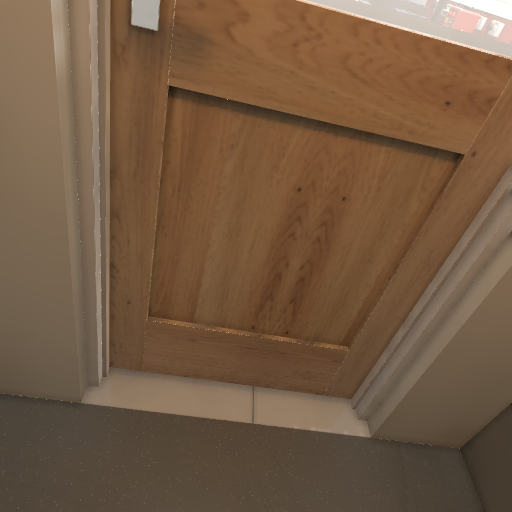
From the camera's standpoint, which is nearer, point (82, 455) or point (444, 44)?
point (444, 44)

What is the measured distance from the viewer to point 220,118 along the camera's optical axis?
74.2 centimetres

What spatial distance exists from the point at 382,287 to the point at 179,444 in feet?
2.220

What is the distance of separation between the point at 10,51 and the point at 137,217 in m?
0.377

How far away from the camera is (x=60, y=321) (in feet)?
2.928

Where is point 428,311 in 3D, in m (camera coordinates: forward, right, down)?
(0.985, 0.424, 0.136)

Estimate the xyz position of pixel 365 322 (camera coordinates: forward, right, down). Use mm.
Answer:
(1072, 293, 178)

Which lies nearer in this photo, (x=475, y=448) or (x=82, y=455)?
(x=82, y=455)

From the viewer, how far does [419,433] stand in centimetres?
120.0

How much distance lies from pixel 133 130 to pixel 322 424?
97.8 cm

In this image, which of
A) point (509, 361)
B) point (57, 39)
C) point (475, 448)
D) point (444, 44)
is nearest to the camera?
point (57, 39)

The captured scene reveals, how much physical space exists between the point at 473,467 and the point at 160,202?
1.176 m

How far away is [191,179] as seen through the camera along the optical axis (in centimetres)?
82.0

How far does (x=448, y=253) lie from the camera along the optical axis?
923 millimetres

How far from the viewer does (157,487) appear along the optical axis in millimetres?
981

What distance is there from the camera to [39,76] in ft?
1.876

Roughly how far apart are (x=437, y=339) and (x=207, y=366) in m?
0.636

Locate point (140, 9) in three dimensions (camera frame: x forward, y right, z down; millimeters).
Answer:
(618, -178, -380)

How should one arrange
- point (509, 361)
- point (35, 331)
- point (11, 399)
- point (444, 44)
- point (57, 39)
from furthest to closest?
1. point (11, 399)
2. point (509, 361)
3. point (35, 331)
4. point (444, 44)
5. point (57, 39)

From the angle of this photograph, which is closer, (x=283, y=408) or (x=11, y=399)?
(x=11, y=399)

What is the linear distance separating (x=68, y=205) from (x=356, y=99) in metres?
0.545

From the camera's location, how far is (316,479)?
3.555 ft

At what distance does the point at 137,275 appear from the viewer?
96.4cm
